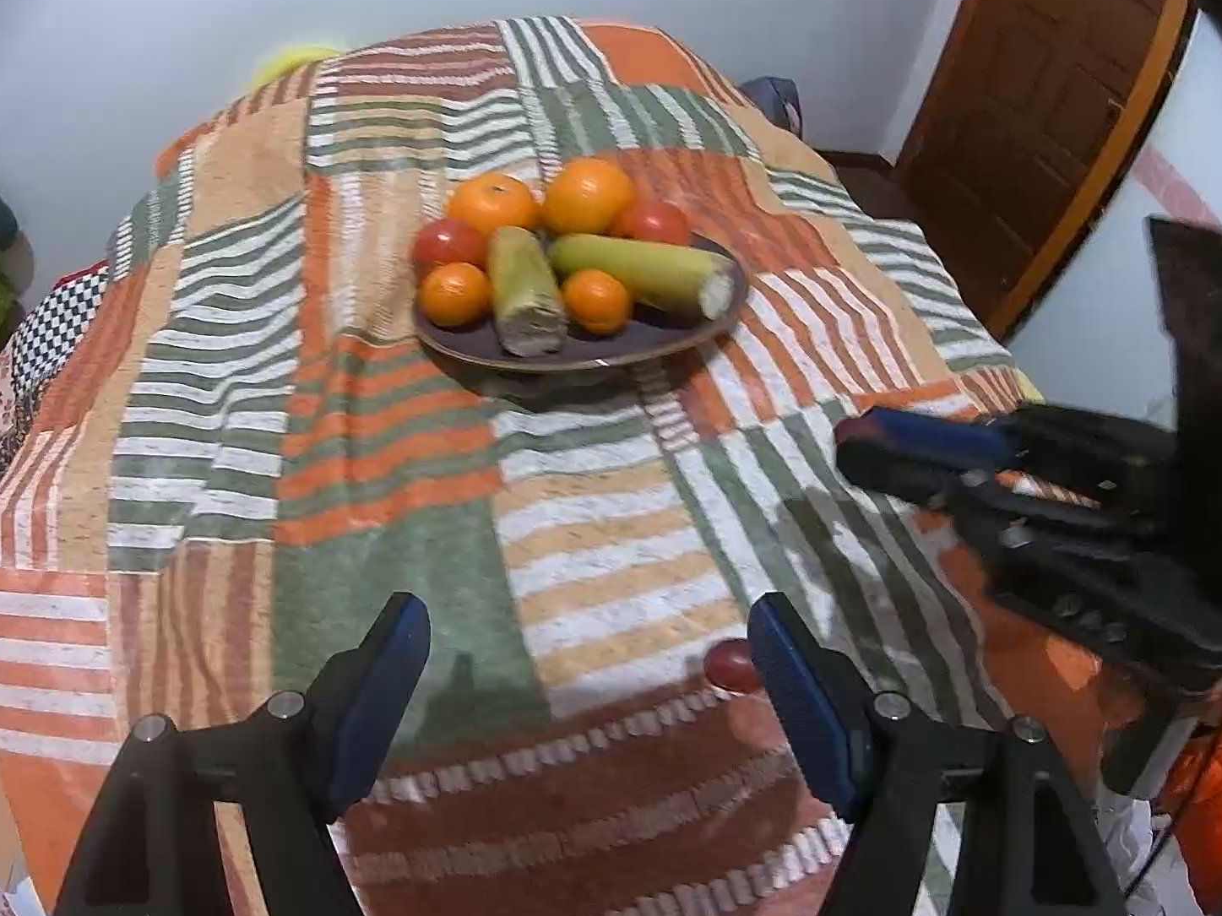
**Toward which side of the frame must the dark round plate near (643, 329) be moved to get to the tomato near (446, 241)? Say left or right.**
Left

**Looking at this image, is the small orange near (596, 299) too wide for a gripper whose fingers open to 15 mm? Reply YES or NO.**
YES

